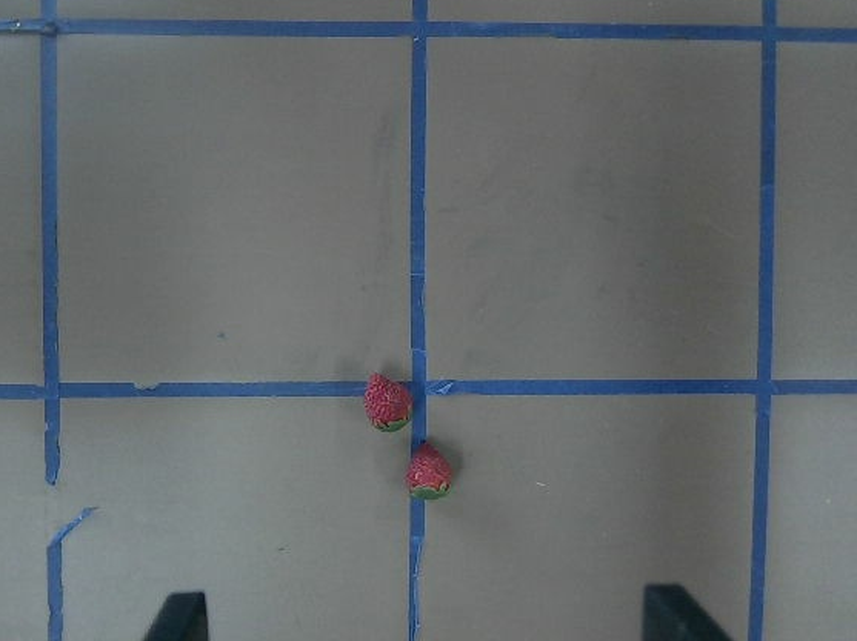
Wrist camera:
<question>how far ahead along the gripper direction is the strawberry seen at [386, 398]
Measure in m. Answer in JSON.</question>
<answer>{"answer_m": 0.289}</answer>
